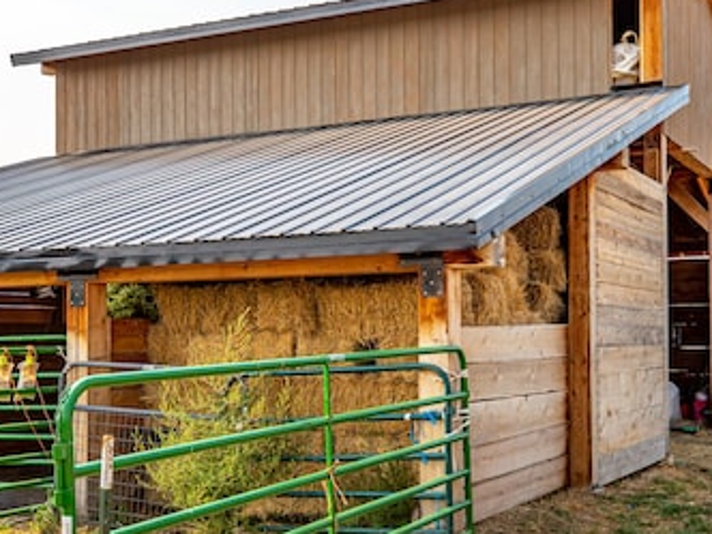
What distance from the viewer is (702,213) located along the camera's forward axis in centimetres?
1380

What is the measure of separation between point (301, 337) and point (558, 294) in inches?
106

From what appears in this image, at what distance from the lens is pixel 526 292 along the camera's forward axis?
25.6 ft

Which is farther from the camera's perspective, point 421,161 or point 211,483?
point 421,161

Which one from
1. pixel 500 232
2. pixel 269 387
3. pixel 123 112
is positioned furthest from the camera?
pixel 123 112

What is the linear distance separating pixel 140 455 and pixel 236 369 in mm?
741

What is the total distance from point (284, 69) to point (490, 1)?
319 cm

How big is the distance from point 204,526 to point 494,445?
233 cm

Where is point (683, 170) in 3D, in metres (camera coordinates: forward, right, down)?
(12.92, 4.94, -1.46)

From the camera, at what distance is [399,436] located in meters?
6.73

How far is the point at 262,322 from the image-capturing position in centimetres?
736

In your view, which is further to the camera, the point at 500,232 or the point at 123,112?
the point at 123,112

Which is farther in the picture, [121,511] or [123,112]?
[123,112]

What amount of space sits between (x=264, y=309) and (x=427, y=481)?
2387 millimetres

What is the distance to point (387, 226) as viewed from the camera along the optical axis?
19.1ft

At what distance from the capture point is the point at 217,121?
43.2 feet

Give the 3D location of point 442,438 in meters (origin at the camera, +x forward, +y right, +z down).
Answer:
(5.38, 0.54, 1.07)

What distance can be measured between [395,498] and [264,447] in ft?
5.01

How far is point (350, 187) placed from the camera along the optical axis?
7504 mm

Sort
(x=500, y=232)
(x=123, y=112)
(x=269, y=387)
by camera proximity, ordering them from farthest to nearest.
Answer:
(x=123, y=112), (x=269, y=387), (x=500, y=232)

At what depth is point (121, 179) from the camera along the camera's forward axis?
11.0 meters

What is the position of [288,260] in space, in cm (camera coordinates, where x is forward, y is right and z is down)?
(647, -49, -4)

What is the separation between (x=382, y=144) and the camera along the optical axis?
31.9 ft
